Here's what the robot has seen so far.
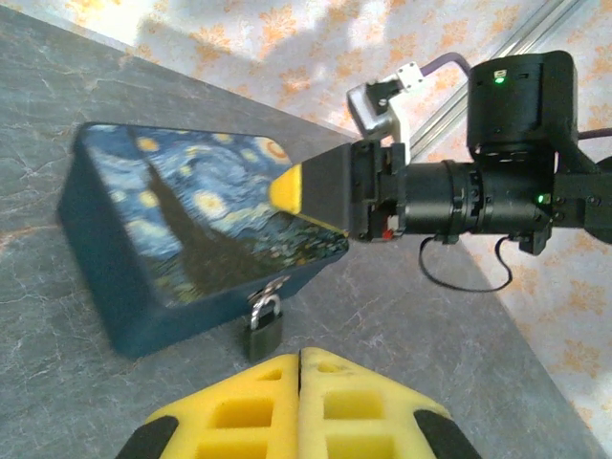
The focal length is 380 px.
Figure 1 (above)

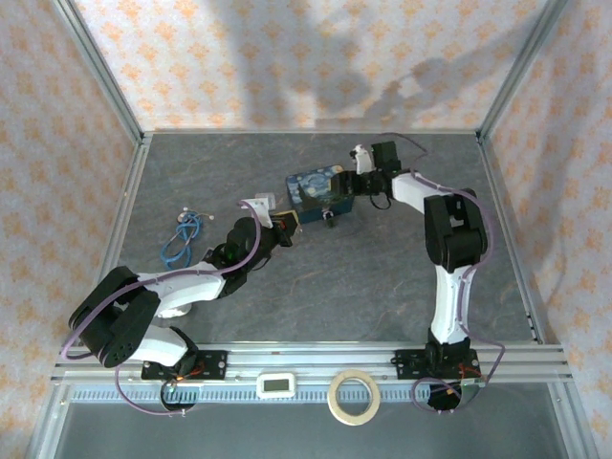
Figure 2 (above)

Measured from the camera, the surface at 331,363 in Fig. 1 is 0.083m away.
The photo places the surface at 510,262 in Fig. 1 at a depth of 0.669m.
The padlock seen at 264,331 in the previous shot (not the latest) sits 0.266m from the camera.
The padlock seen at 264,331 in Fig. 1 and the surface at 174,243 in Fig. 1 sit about 0.099m from each other.
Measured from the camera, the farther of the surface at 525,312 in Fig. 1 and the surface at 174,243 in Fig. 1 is the surface at 525,312 in Fig. 1.
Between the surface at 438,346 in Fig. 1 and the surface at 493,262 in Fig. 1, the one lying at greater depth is the surface at 493,262 in Fig. 1.
